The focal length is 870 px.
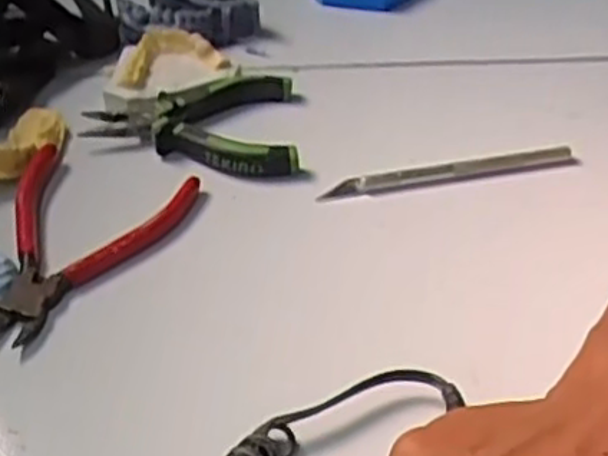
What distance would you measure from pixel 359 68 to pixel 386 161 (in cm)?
6.0

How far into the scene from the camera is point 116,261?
0.400 metres

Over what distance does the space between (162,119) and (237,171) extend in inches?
1.99

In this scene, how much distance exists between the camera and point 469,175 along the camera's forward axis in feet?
1.464

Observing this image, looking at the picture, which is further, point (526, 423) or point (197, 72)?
point (197, 72)

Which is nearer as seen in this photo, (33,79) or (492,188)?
(492,188)

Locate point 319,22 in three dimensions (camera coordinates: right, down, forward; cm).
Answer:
(1.0, -13.0, 55.7)

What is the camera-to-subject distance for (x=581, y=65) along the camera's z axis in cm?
52.4

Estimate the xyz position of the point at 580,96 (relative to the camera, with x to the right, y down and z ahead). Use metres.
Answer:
(0.165, -0.078, 0.518)

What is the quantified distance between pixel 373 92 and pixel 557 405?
297 mm

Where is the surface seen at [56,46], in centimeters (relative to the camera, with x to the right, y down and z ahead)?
(-14.5, -10.6, 52.3)

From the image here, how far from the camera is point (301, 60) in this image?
20.54 inches

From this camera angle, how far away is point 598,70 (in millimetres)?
523

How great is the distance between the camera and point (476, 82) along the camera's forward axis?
52.9 cm

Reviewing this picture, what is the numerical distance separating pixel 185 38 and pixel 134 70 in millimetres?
38

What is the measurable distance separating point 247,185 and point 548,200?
157 millimetres

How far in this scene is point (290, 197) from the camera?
1.445 feet

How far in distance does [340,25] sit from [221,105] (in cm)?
11.1

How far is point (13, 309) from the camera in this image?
376 mm

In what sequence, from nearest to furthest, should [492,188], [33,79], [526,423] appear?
[526,423] → [492,188] → [33,79]

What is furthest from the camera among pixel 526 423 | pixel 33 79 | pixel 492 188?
pixel 33 79

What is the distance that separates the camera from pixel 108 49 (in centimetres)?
52.0
